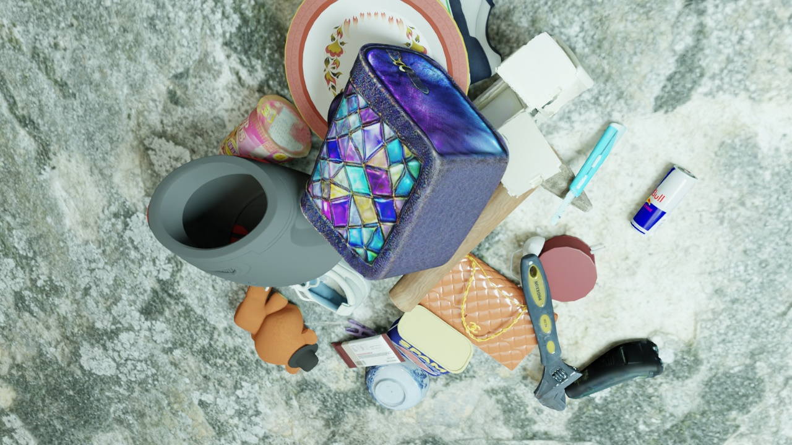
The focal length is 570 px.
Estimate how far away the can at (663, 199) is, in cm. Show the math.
Opposite edges: (687, 170), (638, 231)
Actual size across the line of sight ≈ 9.9 cm
Apparent size = √((687 − 638)² + (231 − 170)²) = 78 px
Depth = focal length × actual size / apparent size = 570 × 9.9 / 78 = 72.3 cm
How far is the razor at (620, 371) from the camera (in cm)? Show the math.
Opposite edges: (564, 389), (661, 361)
Actual size across the line of sight ≈ 14.7 cm
Apparent size = √((661 − 564)² + (389 − 361)²) = 101 px
Depth = focal length × actual size / apparent size = 570 × 14.7 / 101 = 83.0 cm
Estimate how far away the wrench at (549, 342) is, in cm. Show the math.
Opposite edges: (536, 256), (554, 409)
Actual size across the line of sight ≈ 21.7 cm
Apparent size = √((554 − 536)² + (409 − 256)²) = 154 px
Depth = focal length × actual size / apparent size = 570 × 21.7 / 154 = 80.3 cm
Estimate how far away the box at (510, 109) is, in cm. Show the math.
Opposite edges: (546, 32), (510, 195)
Actual size across the line of sight ≈ 18.4 cm
Apparent size = √((546 − 510)² + (195 − 32)²) = 167 px
Depth = focal length × actual size / apparent size = 570 × 18.4 / 167 = 62.8 cm
